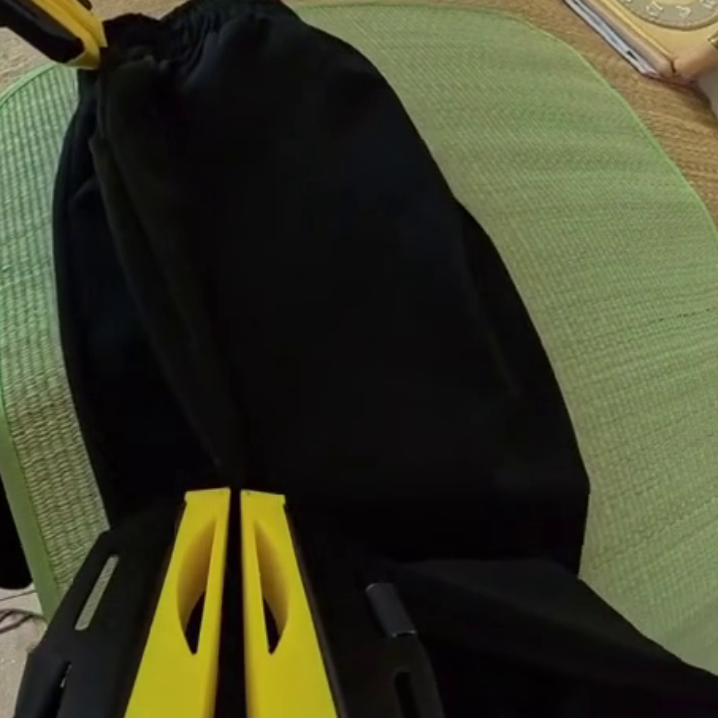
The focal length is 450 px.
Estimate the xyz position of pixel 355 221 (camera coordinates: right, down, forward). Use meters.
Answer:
(0.001, -0.090, 0.297)

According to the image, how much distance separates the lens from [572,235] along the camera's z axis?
1.331 ft

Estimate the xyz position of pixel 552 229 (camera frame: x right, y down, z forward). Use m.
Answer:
(0.176, -0.124, 0.402)

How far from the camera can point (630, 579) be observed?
1.002 feet

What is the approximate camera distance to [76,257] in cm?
27.6

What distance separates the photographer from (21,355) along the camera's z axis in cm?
24.3

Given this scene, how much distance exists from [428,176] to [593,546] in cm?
29.1

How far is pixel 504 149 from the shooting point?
43.0 cm

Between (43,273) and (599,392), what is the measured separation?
429 mm

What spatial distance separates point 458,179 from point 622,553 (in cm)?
32.9

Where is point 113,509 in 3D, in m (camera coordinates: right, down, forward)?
(-0.140, 0.081, 0.219)

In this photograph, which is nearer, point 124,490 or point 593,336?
point 124,490

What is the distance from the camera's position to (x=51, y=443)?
0.23 meters

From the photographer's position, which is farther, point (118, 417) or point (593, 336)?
point (593, 336)

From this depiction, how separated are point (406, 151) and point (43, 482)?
0.34 m

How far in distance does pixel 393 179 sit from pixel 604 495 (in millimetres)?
273

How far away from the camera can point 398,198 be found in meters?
0.31

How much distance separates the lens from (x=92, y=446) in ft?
0.75

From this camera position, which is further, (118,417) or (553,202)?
(553,202)

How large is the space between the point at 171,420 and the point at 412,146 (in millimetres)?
266

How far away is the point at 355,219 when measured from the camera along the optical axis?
0.30 metres
